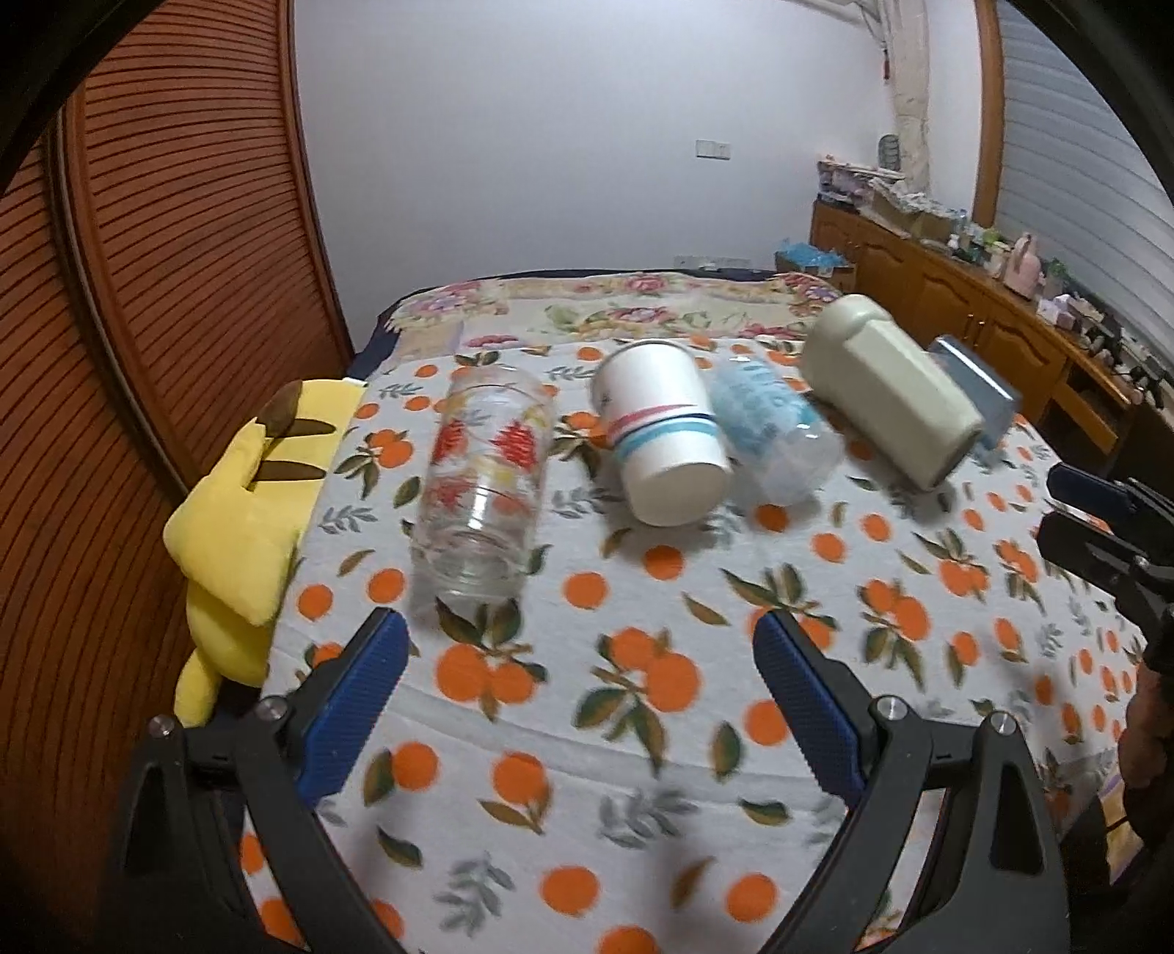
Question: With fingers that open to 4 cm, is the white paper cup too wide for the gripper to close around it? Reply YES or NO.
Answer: YES

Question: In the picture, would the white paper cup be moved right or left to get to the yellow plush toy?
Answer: Left

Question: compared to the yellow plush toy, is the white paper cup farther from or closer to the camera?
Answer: Closer

